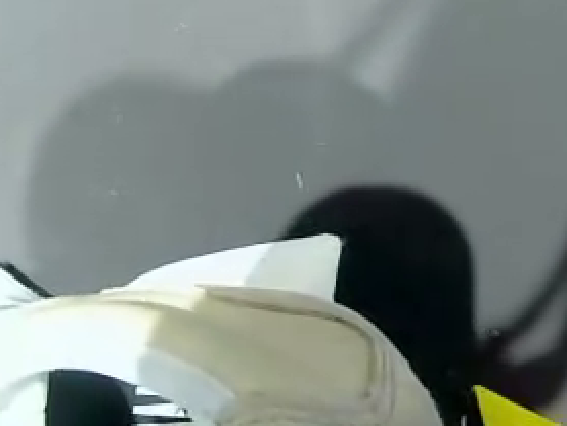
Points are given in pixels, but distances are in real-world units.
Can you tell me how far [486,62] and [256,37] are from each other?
0.288 ft

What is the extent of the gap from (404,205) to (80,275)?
131 mm

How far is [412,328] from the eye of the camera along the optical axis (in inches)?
5.64

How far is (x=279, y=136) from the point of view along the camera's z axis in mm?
154

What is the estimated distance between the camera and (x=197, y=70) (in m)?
0.160

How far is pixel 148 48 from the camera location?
0.541 feet

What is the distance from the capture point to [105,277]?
16.2 cm

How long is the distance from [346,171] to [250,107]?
43mm

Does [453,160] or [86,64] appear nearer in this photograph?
[453,160]

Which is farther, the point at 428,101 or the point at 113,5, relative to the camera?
the point at 113,5

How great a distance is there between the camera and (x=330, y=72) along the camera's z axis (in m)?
0.152

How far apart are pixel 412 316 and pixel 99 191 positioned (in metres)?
0.130

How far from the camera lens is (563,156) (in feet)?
0.450

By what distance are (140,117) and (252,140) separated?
49mm

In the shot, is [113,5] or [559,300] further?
[113,5]

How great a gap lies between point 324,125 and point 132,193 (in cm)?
7.8

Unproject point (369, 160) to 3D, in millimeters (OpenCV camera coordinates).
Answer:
(30, -18, 149)

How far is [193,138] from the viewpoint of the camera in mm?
159

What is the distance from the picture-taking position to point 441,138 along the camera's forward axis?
5.71 inches

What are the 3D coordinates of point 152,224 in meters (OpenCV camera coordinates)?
(-0.050, 0.004, 0.160)

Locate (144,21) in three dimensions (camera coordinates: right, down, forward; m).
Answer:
(-0.064, -0.078, 0.166)
